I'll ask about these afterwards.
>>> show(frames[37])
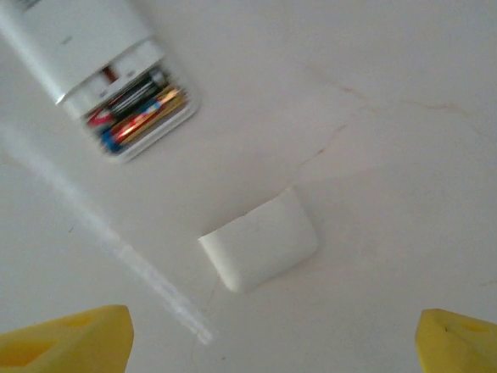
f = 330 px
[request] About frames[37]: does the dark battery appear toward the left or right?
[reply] left
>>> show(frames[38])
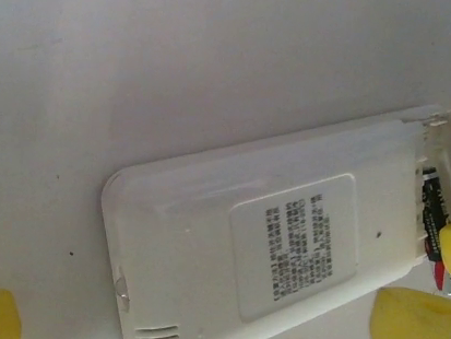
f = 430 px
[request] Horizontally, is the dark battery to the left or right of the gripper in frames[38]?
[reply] right
